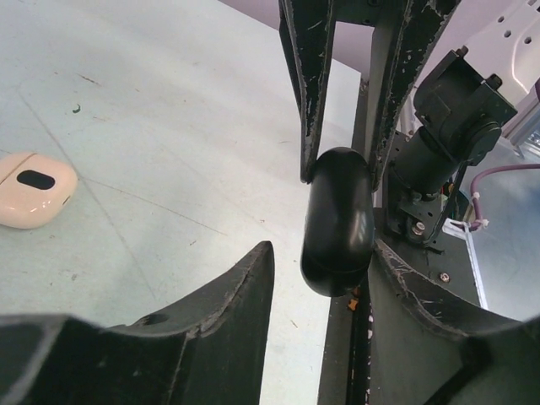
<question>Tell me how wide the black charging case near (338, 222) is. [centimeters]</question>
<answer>About 2.5 centimeters</answer>
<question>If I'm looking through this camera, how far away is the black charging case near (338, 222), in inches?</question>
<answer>About 4.8 inches</answer>
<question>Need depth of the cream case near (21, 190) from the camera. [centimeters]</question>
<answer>About 21.6 centimeters</answer>
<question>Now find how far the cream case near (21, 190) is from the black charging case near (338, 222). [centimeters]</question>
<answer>About 20.9 centimeters</answer>
